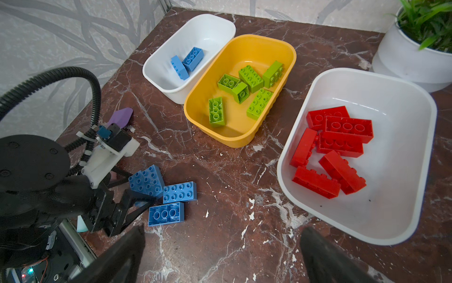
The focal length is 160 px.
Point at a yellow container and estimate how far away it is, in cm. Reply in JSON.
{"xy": [250, 49], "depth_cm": 39.2}
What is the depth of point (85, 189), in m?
0.234
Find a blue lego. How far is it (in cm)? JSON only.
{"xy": [165, 213], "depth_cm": 30.3}
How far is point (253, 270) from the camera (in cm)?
25.3
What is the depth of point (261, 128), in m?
0.345
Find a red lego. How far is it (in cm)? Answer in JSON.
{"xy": [341, 172], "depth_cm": 24.9}
